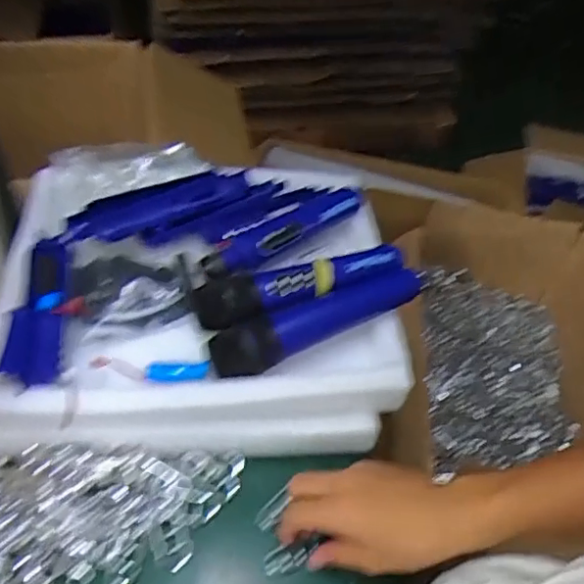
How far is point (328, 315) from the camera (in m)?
0.497
